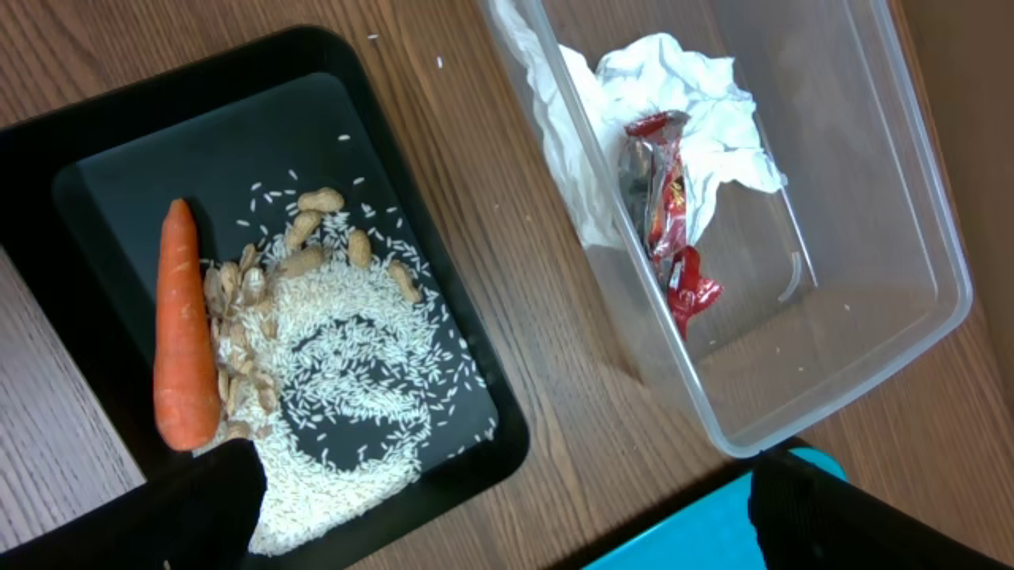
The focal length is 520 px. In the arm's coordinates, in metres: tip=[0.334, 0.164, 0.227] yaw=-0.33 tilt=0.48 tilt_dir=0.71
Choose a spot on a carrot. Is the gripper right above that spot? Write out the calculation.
Carrot: pixel (187, 406)
Where the gripper would land: (411, 324)
Gap right in the picture ~ -0.118 m
Gap up in the picture ~ -0.038 m
Picture right, in the arm's axes = (cos(yaw), sin(yaw)) = (cos(-0.33), sin(-0.33)) = (0.946, -0.324)
Picture up, in the arm's axes = (-sin(yaw), cos(yaw)) = (0.324, 0.946)
Move = gap right * picture right + gap up * picture up = -0.118 * (0.946, -0.324) + (-0.038) * (0.324, 0.946) = (-0.124, 0.002) m
Target = tip + move = (0.334, 0.164) + (-0.124, 0.002) = (0.210, 0.166) m
Distance to move = sqrt((-0.124)**2 + 0.002**2) = 0.124 m
Lined up (within 0.02 m)? 0.124 >= 0.02, so no
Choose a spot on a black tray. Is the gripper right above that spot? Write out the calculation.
Black tray: pixel (89, 282)
Where the gripper would land: (411, 324)
Gap right in the picture ~ -0.172 m
Gap up in the picture ~ 0.026 m
Picture right, in the arm's axes = (cos(yaw), sin(yaw)) = (cos(-0.33), sin(-0.33)) = (0.946, -0.324)
Picture up, in the arm's axes = (-sin(yaw), cos(yaw)) = (0.324, 0.946)
Move = gap right * picture right + gap up * picture up = -0.172 * (0.946, -0.324) + 0.026 * (0.324, 0.946) = (-0.154, 0.080) m
Target = tip + move = (0.334, 0.164) + (-0.154, 0.080) = (0.180, 0.244) m
Distance to move = sqrt((-0.154)**2 + 0.080**2) = 0.174 m
Lined up (within 0.02 m)? 0.174 >= 0.02, so no
